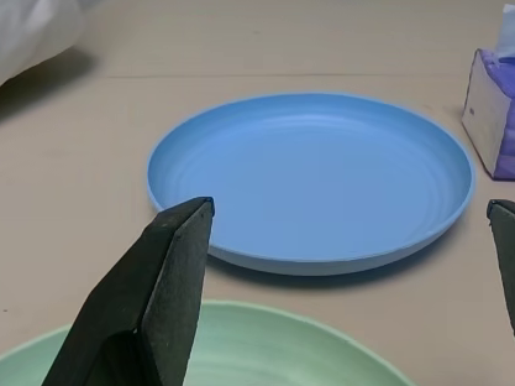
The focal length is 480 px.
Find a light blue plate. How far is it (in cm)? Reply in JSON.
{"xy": [325, 182], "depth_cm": 29.8}
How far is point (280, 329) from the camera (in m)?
0.19
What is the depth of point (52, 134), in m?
0.37
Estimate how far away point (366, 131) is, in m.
0.34
